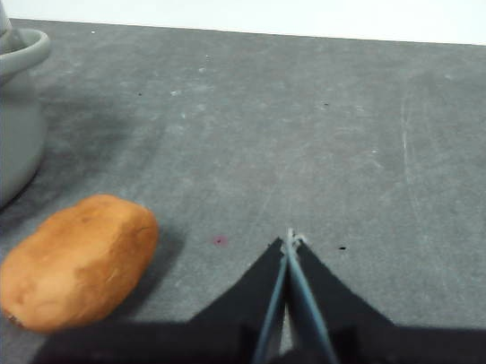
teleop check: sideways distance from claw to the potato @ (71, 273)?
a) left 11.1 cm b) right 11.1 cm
a
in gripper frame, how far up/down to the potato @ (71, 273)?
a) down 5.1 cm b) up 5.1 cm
a
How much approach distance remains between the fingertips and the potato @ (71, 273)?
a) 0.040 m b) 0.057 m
b
